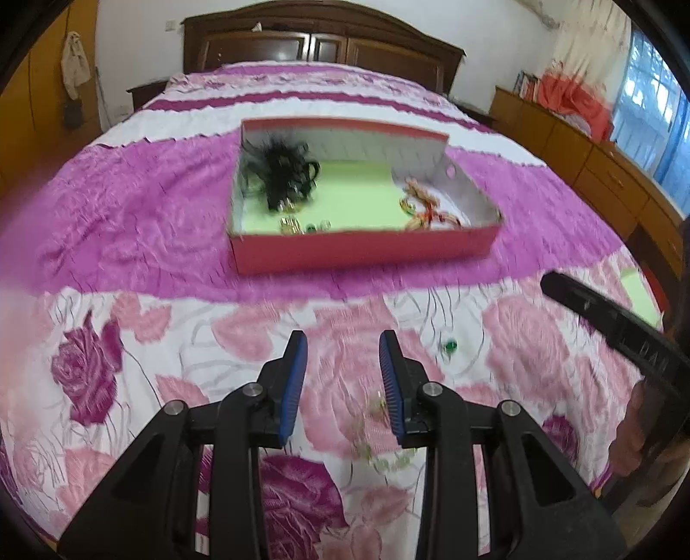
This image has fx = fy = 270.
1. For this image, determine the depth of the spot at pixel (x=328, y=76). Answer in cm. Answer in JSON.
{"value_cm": 103.0}
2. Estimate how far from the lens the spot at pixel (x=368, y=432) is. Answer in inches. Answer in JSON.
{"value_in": 5.7}
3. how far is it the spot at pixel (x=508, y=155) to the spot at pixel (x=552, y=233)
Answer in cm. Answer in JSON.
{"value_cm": 45.1}
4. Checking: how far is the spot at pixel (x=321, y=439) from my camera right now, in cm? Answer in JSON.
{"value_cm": 13.6}
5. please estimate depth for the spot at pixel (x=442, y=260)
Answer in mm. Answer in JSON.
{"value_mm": 256}
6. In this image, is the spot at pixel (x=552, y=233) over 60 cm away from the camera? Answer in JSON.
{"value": false}
